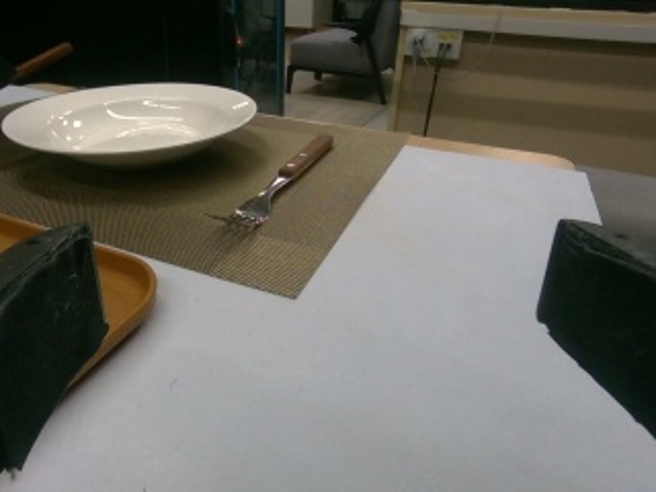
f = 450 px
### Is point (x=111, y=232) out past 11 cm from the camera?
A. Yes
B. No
A

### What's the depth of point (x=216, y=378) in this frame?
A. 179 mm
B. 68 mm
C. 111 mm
A

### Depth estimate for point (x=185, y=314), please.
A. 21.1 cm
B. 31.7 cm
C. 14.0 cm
A

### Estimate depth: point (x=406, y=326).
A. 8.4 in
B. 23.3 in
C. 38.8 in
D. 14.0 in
A

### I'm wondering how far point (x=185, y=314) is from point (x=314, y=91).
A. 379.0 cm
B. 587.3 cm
A

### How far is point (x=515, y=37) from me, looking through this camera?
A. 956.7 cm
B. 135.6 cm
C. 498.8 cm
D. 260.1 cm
B

